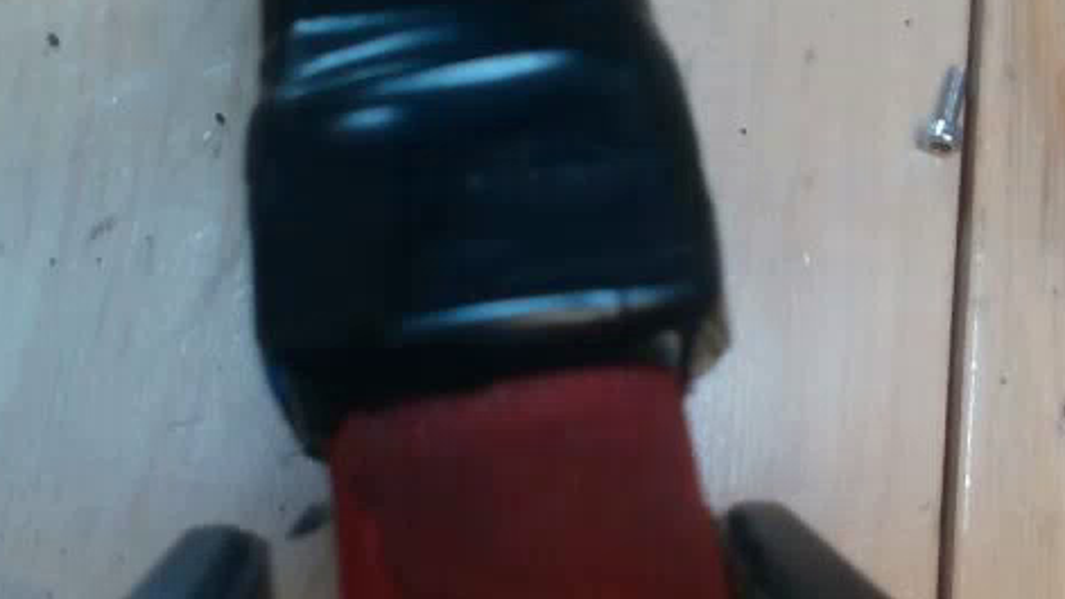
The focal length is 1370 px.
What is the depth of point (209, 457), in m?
0.194
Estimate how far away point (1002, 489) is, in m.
0.195
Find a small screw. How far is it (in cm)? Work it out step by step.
Pixel: (941, 139)
Opposite edges: (935, 152), (965, 76)
Size in the image = sqrt((965 - 935)**2 + (152 - 76)**2) = 82 px
True size ~ 1.2 cm
Distance = focal length * true size / size in the image = 1370 * 1.2 / 82 = 20.0 cm
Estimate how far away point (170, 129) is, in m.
0.201
